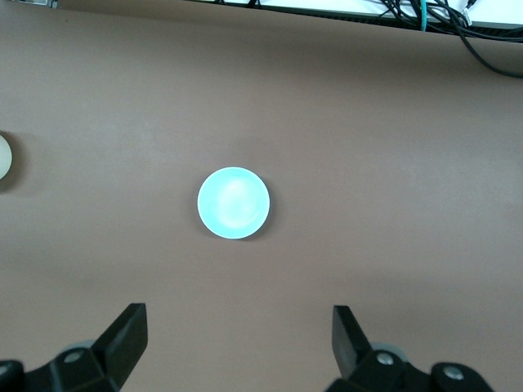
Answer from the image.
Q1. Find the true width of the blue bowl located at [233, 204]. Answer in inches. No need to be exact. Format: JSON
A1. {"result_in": 5}

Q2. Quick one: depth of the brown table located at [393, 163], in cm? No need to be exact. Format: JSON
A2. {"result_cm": 57}

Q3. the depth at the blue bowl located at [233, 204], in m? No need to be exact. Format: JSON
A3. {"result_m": 0.57}

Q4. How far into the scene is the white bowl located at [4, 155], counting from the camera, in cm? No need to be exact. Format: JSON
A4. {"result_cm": 56}

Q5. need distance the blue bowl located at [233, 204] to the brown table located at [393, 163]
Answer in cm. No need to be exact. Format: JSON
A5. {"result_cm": 30}

